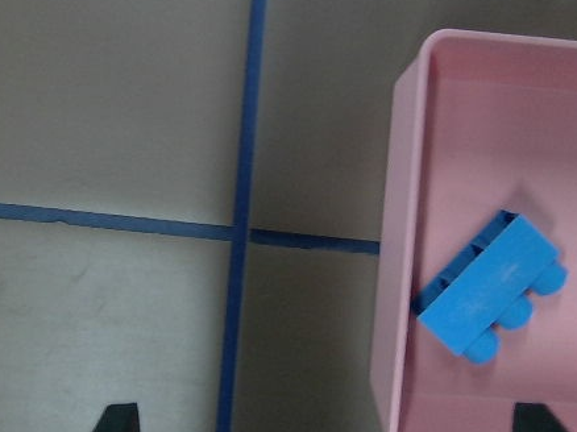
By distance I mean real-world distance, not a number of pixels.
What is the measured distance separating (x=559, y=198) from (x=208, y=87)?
0.831ft

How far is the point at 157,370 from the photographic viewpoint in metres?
0.430

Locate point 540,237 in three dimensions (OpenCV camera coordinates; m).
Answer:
(0.161, 0.014, 0.392)

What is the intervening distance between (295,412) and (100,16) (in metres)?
0.304

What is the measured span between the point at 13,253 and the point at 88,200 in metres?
0.063

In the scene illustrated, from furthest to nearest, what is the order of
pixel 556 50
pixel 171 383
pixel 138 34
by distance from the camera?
1. pixel 171 383
2. pixel 138 34
3. pixel 556 50

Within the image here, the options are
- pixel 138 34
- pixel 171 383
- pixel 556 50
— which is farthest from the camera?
pixel 171 383

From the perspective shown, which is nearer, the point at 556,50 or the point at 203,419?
the point at 556,50

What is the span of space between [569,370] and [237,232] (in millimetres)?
256

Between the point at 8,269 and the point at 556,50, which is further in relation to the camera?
the point at 8,269

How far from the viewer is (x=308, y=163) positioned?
418mm

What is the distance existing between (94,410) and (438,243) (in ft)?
0.875

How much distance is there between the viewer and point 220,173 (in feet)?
1.367

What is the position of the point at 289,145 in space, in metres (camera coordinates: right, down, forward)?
(0.000, -0.048, 0.416)

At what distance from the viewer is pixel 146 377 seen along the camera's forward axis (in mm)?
430

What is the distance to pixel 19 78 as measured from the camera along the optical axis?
40.4cm

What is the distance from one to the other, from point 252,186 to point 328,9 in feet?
0.426

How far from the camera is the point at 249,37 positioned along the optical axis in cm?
40.8

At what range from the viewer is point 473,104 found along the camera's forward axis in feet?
1.363

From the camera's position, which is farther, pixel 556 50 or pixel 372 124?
pixel 372 124

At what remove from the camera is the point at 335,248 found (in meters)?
0.425

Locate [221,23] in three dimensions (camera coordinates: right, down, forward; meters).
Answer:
(-0.045, -0.130, 0.406)

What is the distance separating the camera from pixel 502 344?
436 millimetres
